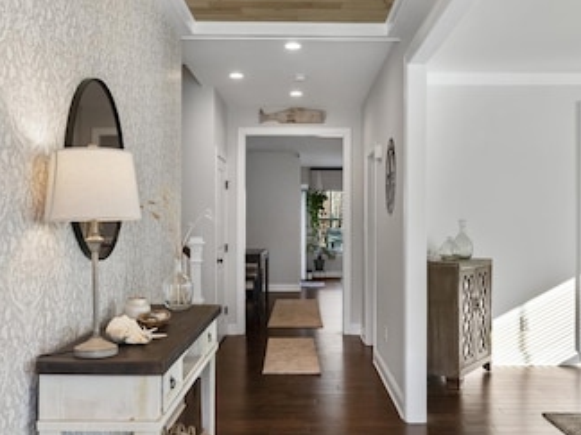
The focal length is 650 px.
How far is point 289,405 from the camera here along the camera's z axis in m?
4.29

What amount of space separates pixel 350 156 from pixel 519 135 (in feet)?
7.18

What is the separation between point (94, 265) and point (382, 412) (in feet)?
8.64

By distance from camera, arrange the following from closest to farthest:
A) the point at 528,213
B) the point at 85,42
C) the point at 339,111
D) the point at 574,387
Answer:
the point at 85,42 < the point at 574,387 < the point at 528,213 < the point at 339,111

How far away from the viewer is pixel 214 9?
4.00m

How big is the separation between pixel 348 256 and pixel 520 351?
2274mm

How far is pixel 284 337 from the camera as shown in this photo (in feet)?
22.6

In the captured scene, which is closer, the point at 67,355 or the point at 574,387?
the point at 67,355

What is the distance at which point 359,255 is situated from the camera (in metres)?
7.15

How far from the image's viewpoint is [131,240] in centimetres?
301

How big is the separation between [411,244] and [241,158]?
3.61m

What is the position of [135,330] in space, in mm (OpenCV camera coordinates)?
(-510, 374, 2149)

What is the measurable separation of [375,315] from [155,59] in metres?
3.22

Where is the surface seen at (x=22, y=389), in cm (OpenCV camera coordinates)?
(-75, 48, 183)

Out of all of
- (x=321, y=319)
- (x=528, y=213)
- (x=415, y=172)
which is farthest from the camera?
(x=321, y=319)

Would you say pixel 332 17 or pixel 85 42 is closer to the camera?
pixel 85 42

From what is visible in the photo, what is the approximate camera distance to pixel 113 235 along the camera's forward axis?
102 inches

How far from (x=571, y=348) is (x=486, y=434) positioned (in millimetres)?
2214

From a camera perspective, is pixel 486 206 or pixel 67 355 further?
pixel 486 206

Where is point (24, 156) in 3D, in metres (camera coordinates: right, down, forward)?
(-0.75, -0.17, 1.87)

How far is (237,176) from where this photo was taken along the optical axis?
23.6 feet

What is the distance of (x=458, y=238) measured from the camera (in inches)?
207

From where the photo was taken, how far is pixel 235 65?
5044mm
